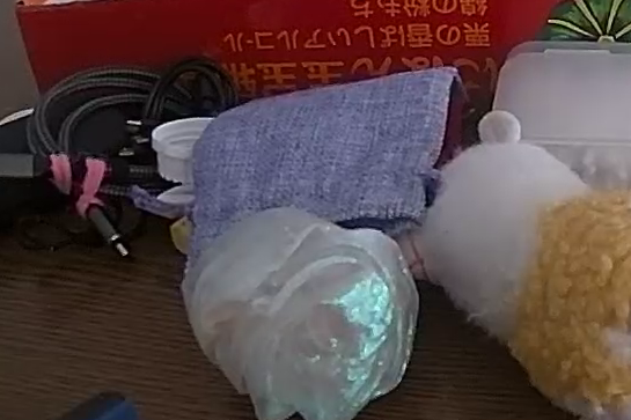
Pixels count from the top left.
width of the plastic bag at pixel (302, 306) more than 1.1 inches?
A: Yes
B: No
A
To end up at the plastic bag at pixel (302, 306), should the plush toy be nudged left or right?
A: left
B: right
A
